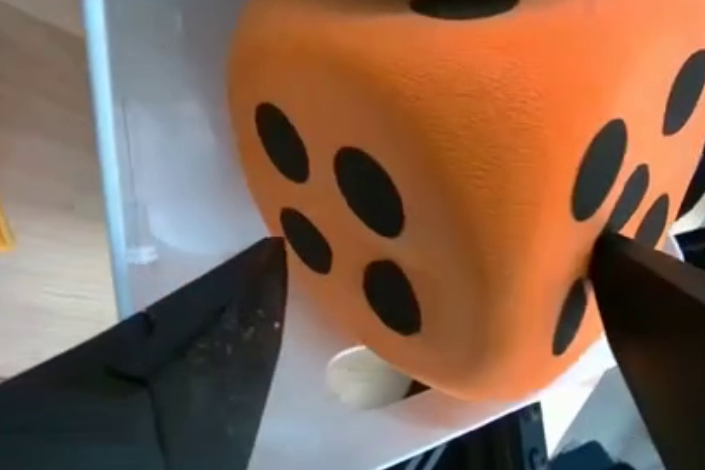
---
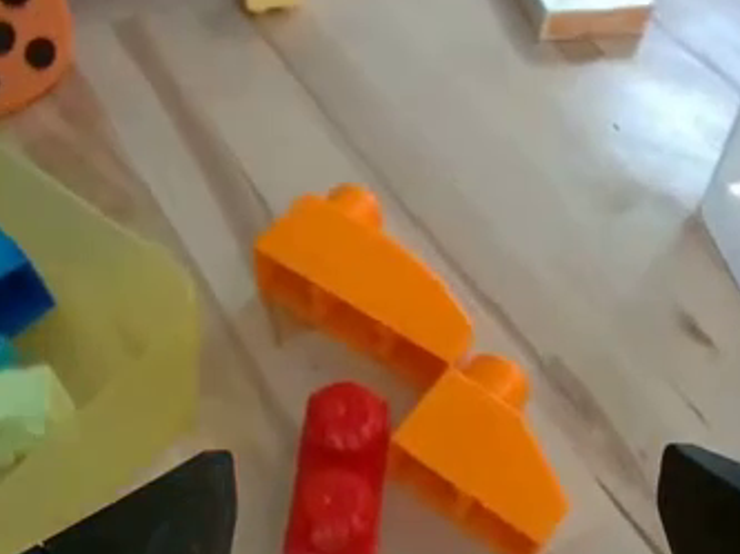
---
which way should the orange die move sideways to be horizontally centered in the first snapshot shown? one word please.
left

